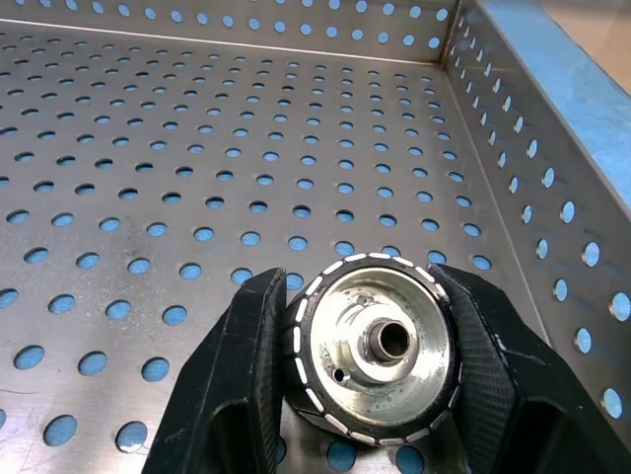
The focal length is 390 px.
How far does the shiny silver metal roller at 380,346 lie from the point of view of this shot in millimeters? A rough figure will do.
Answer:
79 millimeters.
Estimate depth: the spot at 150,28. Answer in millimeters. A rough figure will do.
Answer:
243 millimeters.
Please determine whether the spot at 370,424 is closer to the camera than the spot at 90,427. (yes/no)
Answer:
Yes.
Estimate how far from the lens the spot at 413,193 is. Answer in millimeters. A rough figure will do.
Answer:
167 millimeters.
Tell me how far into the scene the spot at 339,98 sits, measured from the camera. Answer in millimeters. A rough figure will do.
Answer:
213 millimeters.
